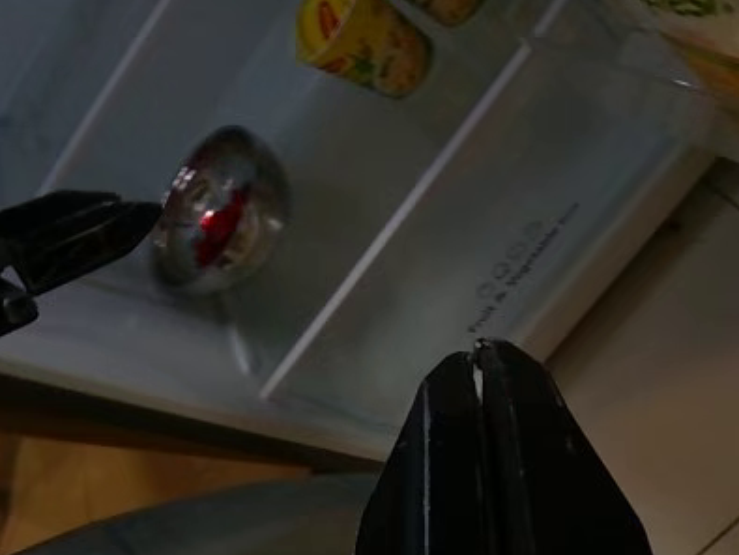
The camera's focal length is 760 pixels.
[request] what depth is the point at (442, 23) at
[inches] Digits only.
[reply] 26.1
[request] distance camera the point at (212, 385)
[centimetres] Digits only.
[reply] 69.6
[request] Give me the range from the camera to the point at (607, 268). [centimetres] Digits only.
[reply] 79.1
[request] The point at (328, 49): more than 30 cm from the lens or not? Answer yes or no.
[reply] Yes.
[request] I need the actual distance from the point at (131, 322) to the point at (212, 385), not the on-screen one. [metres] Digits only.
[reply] 0.090
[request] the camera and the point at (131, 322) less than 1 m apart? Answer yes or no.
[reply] Yes.
